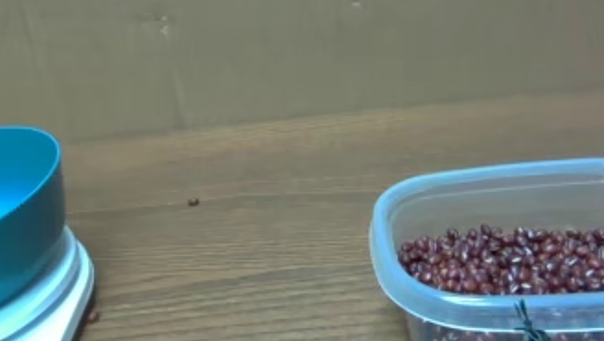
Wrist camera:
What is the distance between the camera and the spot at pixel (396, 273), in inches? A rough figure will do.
11 in
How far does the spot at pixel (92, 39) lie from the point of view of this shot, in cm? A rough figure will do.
60 cm
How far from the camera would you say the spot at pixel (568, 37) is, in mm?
589 mm
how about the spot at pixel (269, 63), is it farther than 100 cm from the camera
no
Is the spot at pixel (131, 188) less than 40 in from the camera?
yes
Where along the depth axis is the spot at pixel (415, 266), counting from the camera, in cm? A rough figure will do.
33 cm
